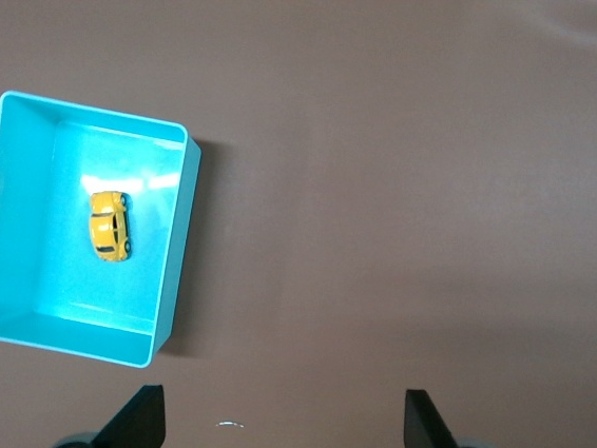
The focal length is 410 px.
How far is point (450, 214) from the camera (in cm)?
62.0
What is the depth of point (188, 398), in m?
0.646
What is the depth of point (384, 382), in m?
0.643
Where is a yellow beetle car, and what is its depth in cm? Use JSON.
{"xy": [110, 239], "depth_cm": 58.8}
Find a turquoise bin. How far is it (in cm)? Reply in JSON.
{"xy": [46, 294], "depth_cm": 63.0}
